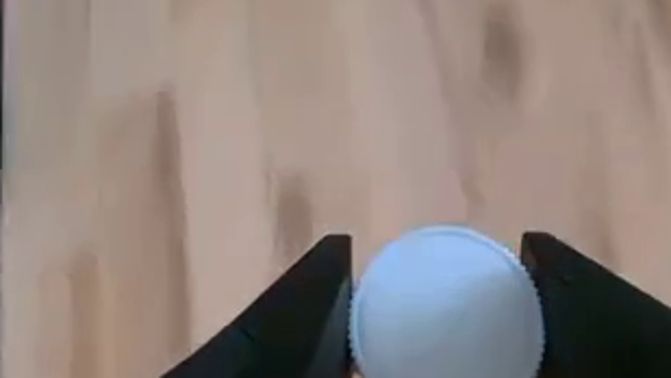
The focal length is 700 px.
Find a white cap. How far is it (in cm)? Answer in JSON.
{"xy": [444, 307], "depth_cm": 9.0}
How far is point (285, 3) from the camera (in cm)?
33.6
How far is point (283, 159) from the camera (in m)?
0.311
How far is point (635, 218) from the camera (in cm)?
27.5
